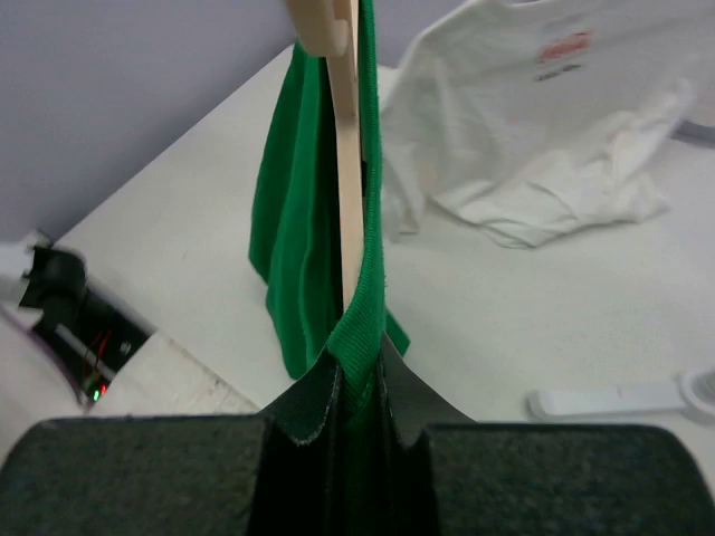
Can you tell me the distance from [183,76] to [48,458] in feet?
3.544

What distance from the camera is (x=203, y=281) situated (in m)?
0.709

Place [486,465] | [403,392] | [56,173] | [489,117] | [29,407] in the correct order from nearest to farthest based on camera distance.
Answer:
[486,465], [403,392], [489,117], [29,407], [56,173]

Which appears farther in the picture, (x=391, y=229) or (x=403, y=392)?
(x=391, y=229)

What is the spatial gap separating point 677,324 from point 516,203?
257 mm

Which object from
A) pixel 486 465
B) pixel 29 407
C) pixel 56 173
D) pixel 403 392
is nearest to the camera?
pixel 486 465

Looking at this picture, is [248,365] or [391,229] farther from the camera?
[391,229]

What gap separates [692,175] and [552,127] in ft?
0.778

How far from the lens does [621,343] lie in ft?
1.771

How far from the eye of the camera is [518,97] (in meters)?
0.571

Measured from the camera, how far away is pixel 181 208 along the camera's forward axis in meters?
0.821

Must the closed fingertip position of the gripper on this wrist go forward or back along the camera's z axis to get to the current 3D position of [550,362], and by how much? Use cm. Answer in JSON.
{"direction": "forward", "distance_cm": 39.2}

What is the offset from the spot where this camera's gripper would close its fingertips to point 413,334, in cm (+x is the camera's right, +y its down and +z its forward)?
(6.6, 6.3, 44.6)

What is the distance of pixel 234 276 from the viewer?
705 millimetres

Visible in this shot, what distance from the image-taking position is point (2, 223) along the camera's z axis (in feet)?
2.515

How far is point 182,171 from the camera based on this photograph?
884 millimetres

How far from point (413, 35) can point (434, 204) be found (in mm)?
398

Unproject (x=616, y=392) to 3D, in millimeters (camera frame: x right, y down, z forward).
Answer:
(282, 133, 492)

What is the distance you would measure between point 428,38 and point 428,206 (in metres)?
0.263

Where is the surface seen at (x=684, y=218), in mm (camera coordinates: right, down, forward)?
(458, -82, 626)

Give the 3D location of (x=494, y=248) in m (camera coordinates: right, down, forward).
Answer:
(0.189, -0.039, 0.650)

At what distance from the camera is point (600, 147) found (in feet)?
2.116

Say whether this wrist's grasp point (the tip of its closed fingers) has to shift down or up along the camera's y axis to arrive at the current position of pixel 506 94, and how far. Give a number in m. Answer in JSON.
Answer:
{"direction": "up", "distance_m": 0.250}

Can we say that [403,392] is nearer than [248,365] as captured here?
Yes

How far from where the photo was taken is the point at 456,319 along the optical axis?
1.958ft

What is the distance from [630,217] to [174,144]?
0.880 meters

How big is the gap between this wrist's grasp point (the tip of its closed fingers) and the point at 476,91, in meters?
0.488
